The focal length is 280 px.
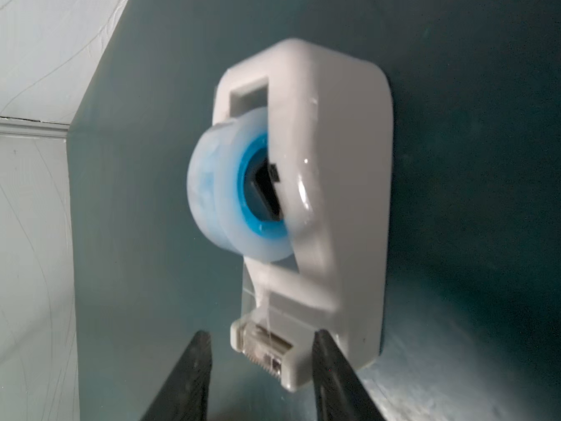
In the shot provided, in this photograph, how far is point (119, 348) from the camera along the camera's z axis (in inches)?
15.33

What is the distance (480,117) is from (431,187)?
0.088ft

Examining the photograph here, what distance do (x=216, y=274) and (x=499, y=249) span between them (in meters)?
0.170

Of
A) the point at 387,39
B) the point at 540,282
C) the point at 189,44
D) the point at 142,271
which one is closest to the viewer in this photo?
the point at 540,282

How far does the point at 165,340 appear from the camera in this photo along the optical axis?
0.282m

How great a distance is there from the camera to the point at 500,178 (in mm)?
100

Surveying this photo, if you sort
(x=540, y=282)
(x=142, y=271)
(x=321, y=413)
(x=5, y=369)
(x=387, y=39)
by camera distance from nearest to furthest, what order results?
(x=321, y=413) → (x=540, y=282) → (x=387, y=39) → (x=142, y=271) → (x=5, y=369)

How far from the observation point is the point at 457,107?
0.347 feet

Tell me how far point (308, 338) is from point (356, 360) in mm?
22

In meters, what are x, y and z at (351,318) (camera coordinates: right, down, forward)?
(0.025, 0.036, 0.107)

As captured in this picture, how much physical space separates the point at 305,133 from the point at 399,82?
5.8cm

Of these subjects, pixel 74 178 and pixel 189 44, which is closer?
pixel 189 44

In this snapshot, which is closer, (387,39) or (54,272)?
(387,39)

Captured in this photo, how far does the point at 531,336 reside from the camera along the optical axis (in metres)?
0.099

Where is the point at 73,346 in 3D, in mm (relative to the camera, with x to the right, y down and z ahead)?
(-503, 306, 653)

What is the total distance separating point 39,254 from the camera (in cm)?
62.2

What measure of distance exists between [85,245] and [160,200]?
38.3 cm

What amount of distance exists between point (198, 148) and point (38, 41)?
1.638 ft

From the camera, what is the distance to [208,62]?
212 millimetres

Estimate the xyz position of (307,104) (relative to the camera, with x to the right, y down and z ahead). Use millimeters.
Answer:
(8, -30, 85)

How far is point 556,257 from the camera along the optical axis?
0.093m

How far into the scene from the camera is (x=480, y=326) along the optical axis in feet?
0.352
